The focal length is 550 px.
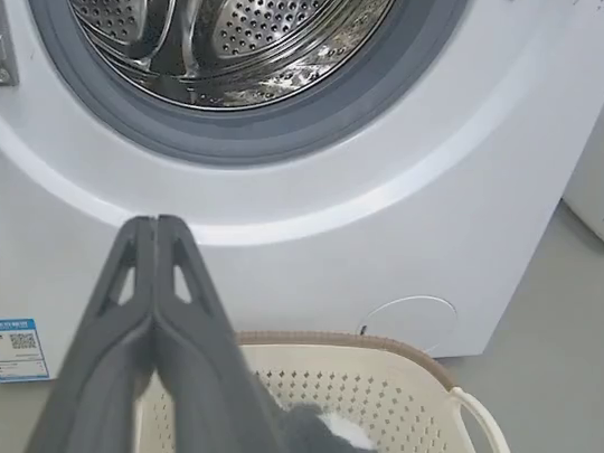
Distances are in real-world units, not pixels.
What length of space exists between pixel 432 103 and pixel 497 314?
0.295 meters

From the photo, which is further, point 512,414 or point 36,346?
point 512,414

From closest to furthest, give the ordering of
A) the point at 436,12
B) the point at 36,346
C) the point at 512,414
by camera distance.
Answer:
the point at 436,12
the point at 36,346
the point at 512,414

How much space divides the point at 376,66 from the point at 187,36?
0.402m

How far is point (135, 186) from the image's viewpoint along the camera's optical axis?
0.484 meters

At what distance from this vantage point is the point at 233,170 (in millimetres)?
500

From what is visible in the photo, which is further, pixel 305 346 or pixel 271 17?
pixel 271 17

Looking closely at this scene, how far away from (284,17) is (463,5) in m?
0.344

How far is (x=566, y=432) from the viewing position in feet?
2.323

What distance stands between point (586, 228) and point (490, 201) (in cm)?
52.8

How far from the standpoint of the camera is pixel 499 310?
0.685m

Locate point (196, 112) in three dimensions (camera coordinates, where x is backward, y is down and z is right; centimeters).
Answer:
(-48.3, -10.3, -9.6)

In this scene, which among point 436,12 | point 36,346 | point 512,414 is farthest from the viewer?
point 512,414

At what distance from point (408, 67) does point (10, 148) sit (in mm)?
341

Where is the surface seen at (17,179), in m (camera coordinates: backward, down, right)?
(-0.428, -0.039, -0.244)

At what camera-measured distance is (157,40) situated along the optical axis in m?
0.777

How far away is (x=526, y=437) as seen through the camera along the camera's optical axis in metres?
0.693

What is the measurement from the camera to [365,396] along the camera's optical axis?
1.965ft

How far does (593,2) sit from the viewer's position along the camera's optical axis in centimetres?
45.6

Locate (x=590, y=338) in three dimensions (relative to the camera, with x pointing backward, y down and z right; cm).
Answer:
(-82.7, 14.7, 37.0)

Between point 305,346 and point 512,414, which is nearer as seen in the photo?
point 305,346

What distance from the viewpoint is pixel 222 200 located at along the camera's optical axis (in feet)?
1.694

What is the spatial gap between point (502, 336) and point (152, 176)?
54.3cm
